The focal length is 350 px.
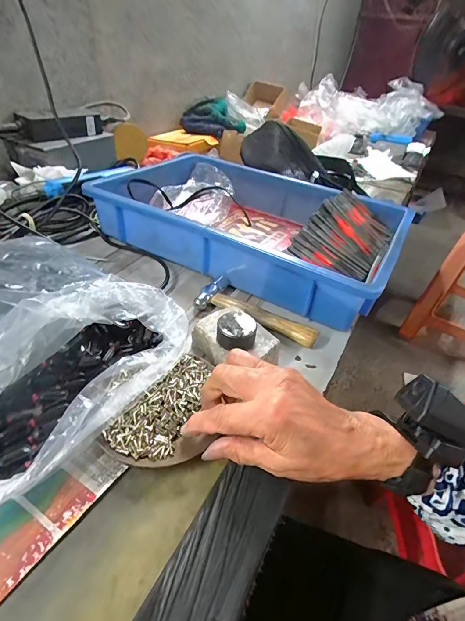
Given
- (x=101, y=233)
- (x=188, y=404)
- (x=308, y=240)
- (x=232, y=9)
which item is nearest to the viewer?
(x=188, y=404)

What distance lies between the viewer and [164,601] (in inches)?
7.78

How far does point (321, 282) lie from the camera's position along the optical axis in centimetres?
37.6

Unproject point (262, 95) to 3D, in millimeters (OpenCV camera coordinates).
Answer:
(102, -741, 1194)

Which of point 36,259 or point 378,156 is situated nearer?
point 36,259

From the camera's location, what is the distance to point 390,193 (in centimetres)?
89.9

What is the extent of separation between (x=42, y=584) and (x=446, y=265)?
57.25 inches

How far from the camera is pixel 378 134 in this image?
4.342 ft

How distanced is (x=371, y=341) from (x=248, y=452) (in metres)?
1.319

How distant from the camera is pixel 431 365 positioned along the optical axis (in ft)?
4.543

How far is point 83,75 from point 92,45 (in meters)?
0.057

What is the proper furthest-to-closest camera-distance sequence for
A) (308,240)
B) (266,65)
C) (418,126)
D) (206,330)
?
(418,126) > (266,65) > (308,240) > (206,330)

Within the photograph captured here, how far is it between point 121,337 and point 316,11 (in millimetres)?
1711

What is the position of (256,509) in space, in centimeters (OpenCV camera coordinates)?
(1.7, 13.9, 24.2)

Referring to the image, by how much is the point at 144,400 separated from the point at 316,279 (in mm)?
217

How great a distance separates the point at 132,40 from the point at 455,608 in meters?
1.024

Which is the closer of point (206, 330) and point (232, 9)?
point (206, 330)

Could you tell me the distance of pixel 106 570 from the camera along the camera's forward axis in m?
0.213

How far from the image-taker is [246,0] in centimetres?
102.0

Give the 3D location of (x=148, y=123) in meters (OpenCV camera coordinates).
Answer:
(-0.206, -0.459, 0.851)

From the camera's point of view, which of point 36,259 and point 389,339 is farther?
point 389,339

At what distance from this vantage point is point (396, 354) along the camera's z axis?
140.2 centimetres

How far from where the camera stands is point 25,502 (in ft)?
0.776
